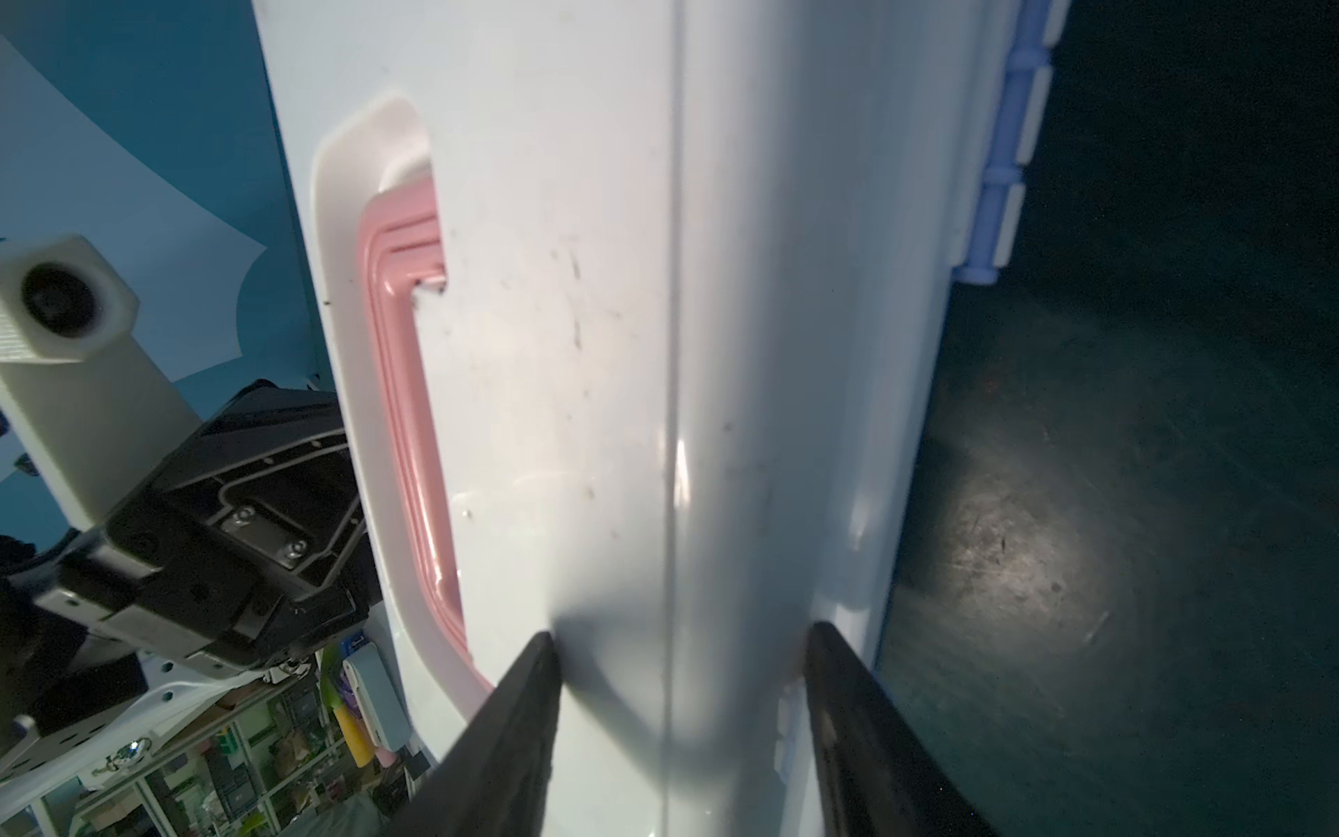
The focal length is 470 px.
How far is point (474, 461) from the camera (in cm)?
9.5
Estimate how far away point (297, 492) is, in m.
0.162
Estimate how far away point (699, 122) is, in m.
0.048
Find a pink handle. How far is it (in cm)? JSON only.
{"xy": [402, 259], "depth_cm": 9.0}
